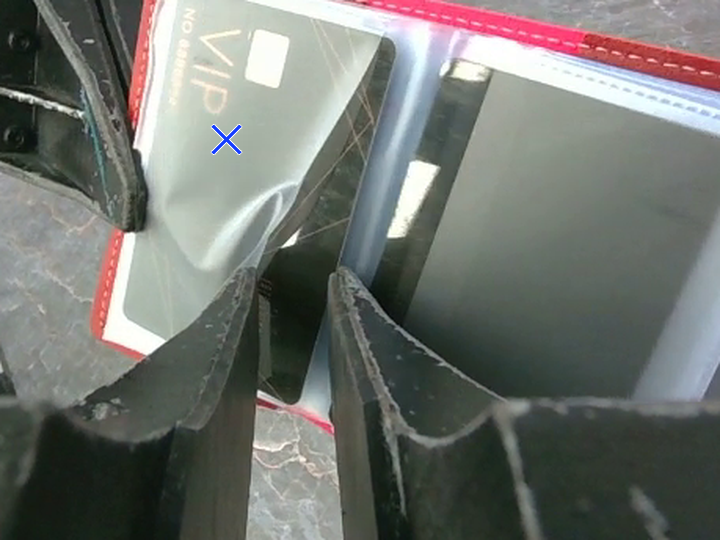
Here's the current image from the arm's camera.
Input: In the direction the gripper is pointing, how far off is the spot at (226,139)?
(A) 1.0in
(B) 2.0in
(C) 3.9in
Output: A
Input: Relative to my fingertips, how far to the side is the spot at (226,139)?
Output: Left by 0.6in.
